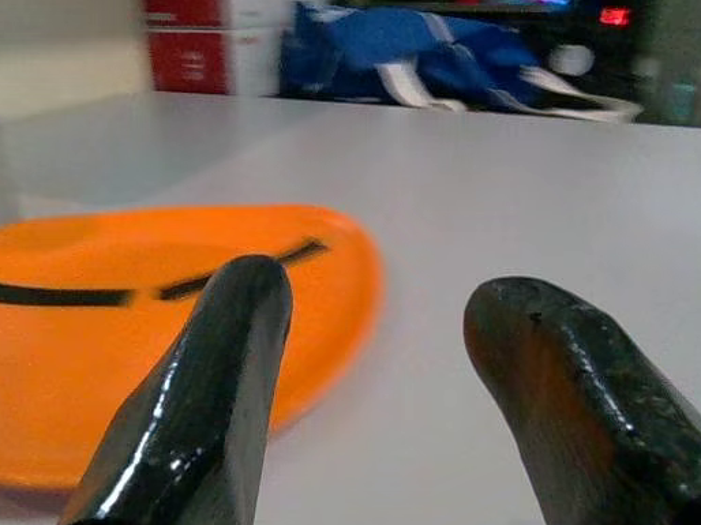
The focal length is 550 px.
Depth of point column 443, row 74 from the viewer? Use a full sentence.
In camera coordinates, point column 443, row 74 has a depth of 0.843m.

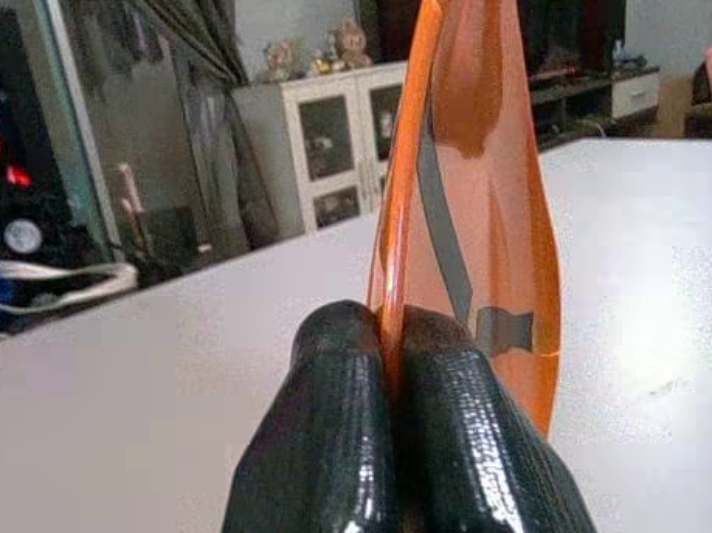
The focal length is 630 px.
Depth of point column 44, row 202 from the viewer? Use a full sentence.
In camera coordinates, point column 44, row 202 has a depth of 0.951m.

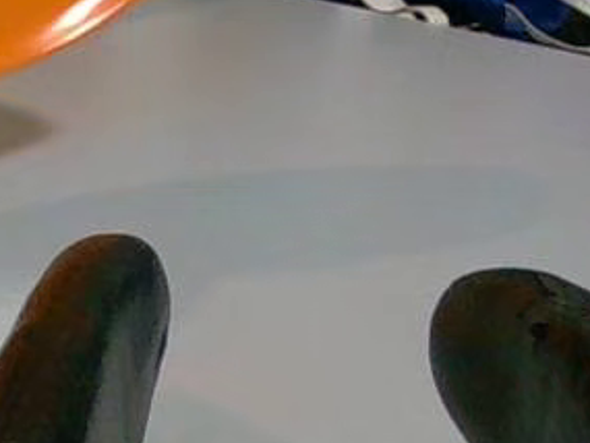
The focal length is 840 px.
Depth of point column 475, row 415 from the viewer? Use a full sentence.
In camera coordinates, point column 475, row 415 has a depth of 0.099m.

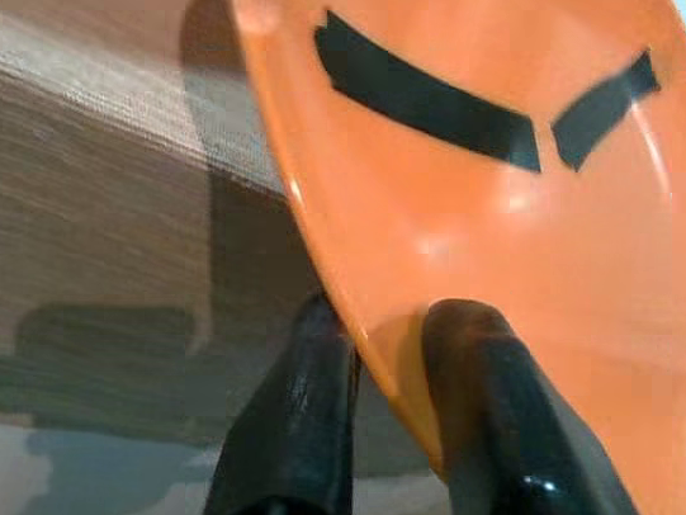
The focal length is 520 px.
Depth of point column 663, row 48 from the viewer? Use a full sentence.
In camera coordinates, point column 663, row 48 has a depth of 0.203m.

